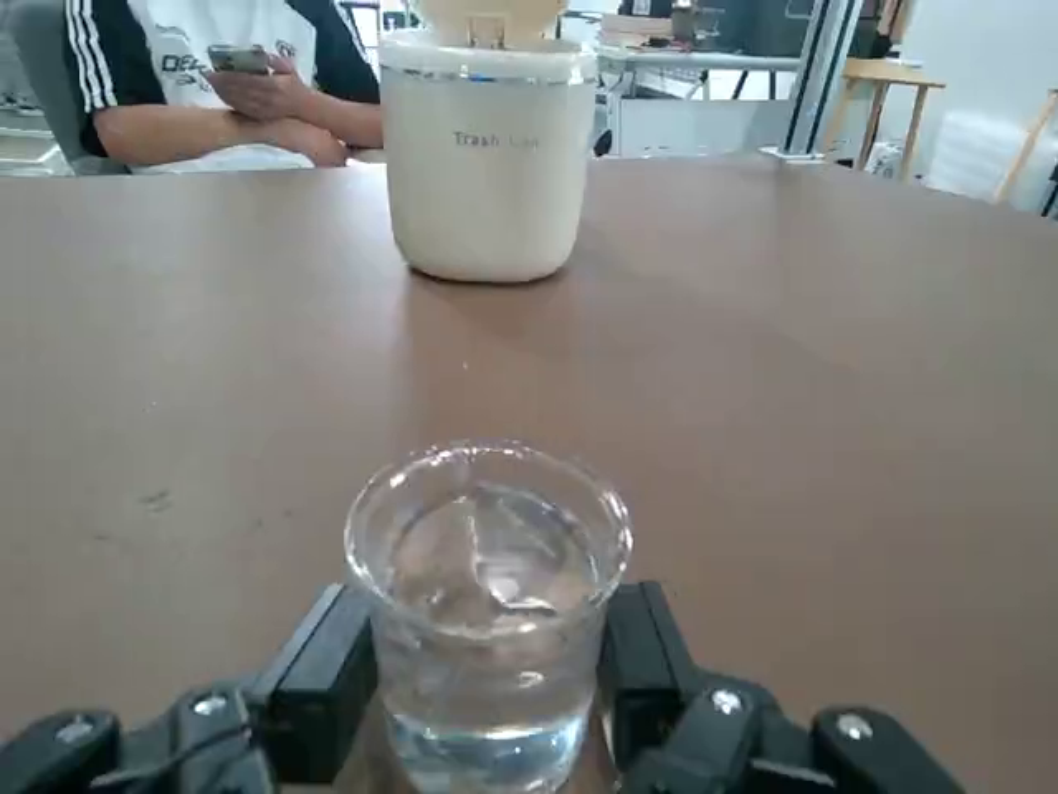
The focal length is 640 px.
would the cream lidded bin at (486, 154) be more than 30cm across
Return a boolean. False
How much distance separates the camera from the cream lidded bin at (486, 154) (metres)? Approx. 0.363m
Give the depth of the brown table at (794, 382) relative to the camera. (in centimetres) Approx. 33.5cm
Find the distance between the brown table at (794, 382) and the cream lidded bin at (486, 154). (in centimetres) Approx. 21.1cm
